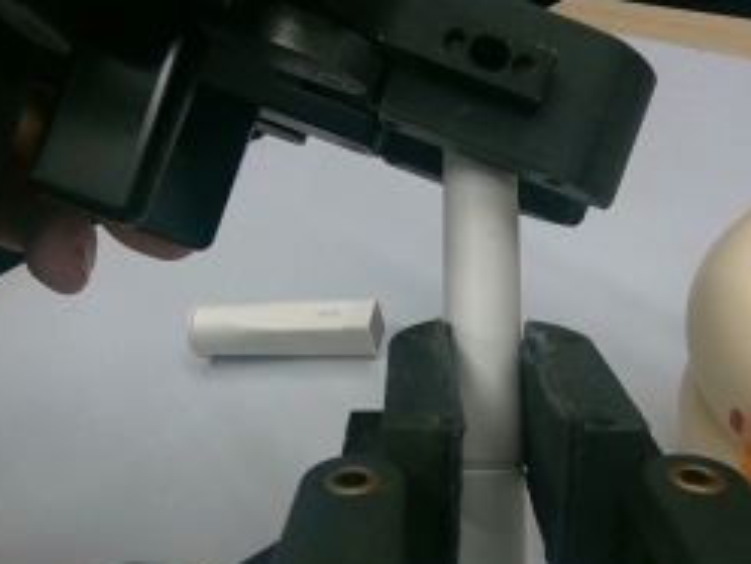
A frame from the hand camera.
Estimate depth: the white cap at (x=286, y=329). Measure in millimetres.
about 291 mm
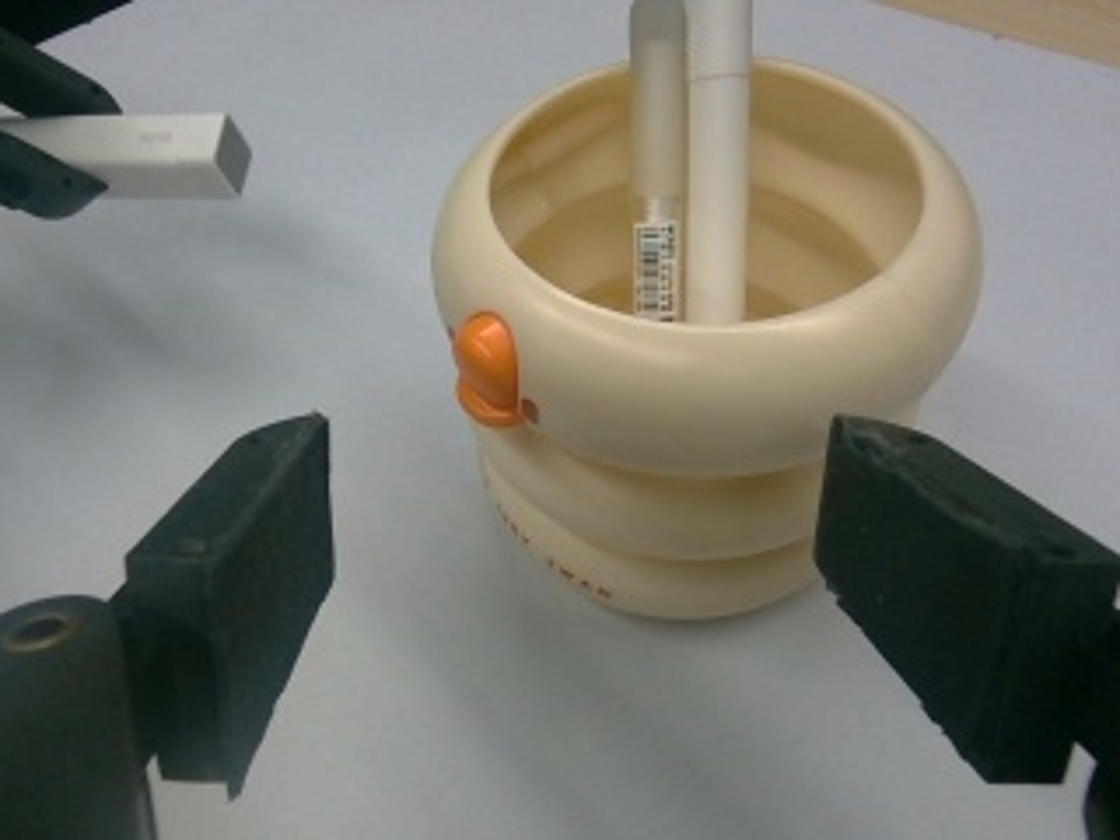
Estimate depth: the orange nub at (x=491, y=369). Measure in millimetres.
about 129 mm
